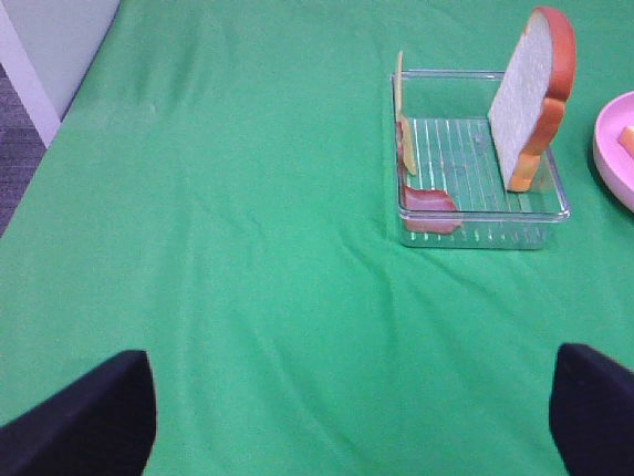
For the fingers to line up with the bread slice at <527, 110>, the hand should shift 153 millimeters right.
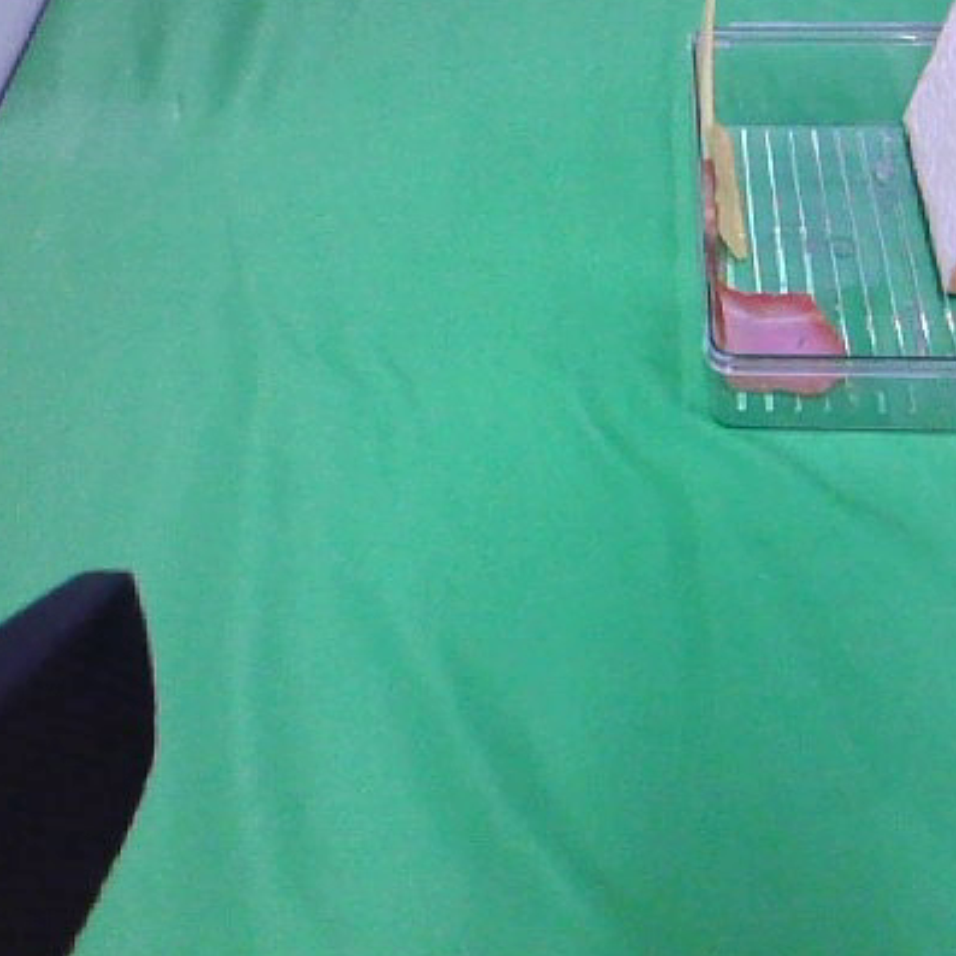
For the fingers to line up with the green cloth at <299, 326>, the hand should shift 111 millimeters left.
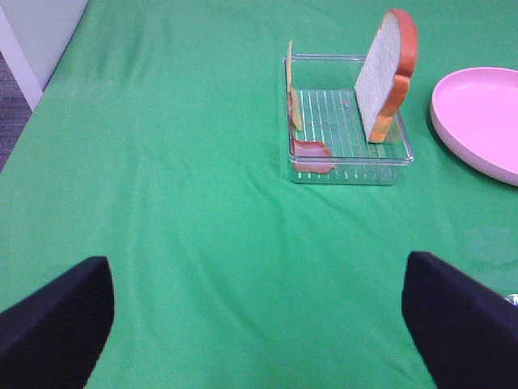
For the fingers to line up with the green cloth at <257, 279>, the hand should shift 4 millimeters right.
